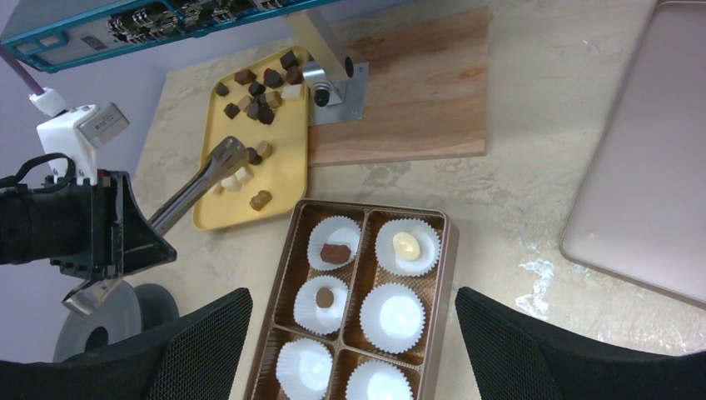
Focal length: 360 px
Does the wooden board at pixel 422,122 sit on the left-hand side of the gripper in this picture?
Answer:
nope
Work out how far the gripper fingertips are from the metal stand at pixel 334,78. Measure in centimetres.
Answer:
Looks like 40.6 centimetres.
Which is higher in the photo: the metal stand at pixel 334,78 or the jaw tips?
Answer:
The metal stand at pixel 334,78 is higher in the photo.
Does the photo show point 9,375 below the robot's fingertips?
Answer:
Yep.
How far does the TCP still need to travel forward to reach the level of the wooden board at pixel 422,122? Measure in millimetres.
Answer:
About 342 millimetres.
